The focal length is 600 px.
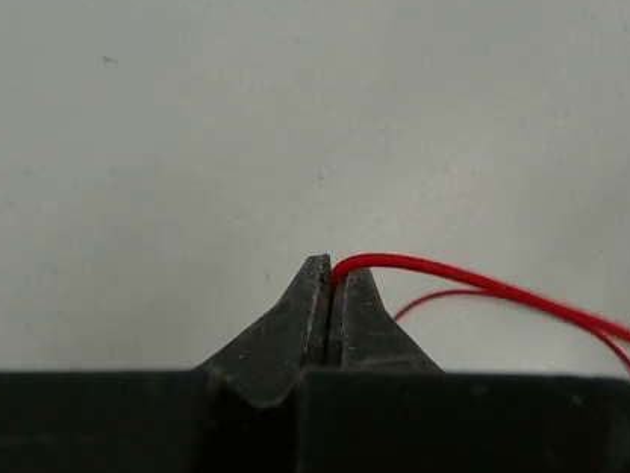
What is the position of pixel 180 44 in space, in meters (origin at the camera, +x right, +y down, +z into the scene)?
(-0.084, -0.121, 0.374)

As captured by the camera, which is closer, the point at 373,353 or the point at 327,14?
the point at 373,353

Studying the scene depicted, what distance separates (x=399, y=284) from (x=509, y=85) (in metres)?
0.145

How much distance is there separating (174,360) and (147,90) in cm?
16.3

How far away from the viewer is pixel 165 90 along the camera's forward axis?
36.9 centimetres

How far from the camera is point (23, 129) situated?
36.6 cm

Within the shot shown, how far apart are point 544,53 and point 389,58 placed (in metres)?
0.100

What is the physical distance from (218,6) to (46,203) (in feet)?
0.526

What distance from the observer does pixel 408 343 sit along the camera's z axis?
0.092 m

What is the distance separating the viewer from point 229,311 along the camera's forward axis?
342mm

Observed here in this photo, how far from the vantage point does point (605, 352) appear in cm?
33.1

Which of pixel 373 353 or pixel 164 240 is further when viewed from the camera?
pixel 164 240

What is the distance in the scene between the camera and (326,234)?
0.349 m

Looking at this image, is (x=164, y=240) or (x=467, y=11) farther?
(x=467, y=11)

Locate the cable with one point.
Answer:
(521, 294)

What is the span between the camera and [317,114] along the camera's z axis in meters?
0.363

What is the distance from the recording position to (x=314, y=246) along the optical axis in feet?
1.141

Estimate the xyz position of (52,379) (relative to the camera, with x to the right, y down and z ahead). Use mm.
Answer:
(-15, 8, 36)
